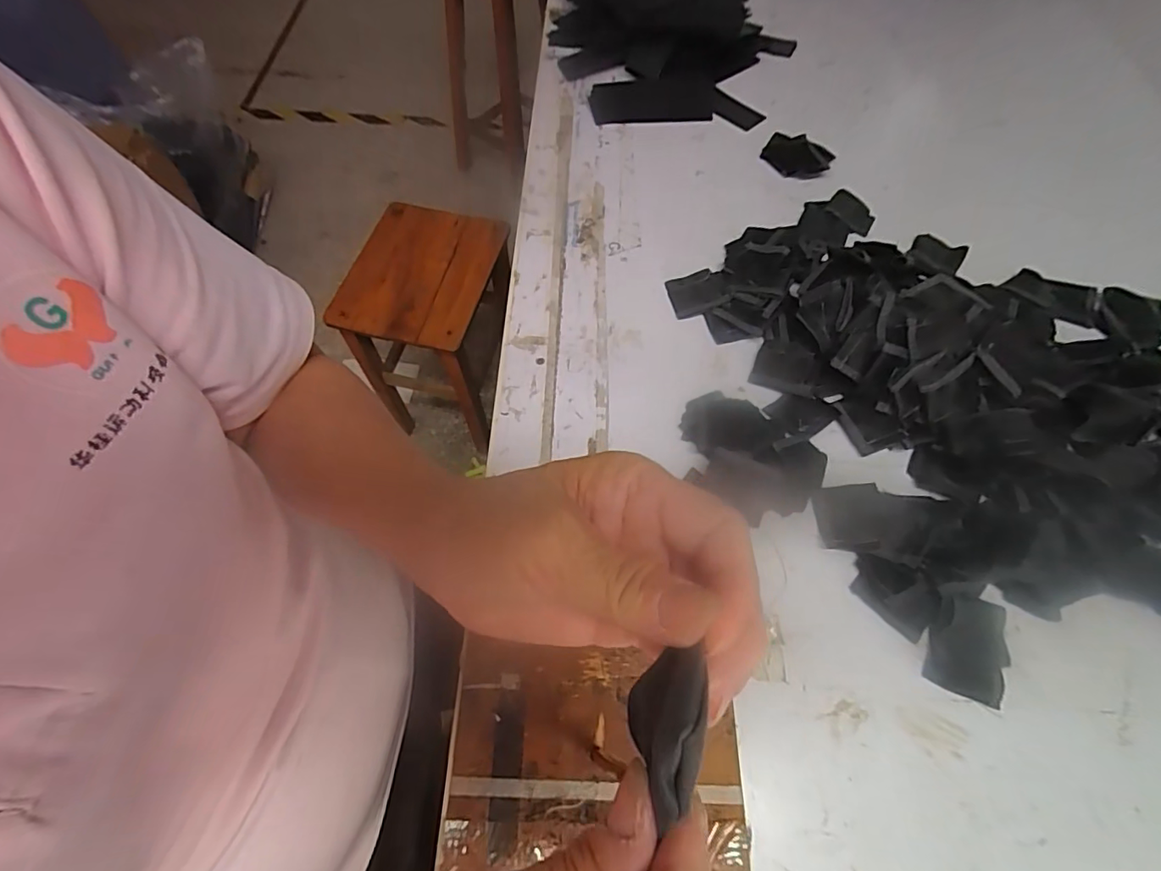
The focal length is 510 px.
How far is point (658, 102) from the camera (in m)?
0.655
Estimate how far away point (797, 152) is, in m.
0.603
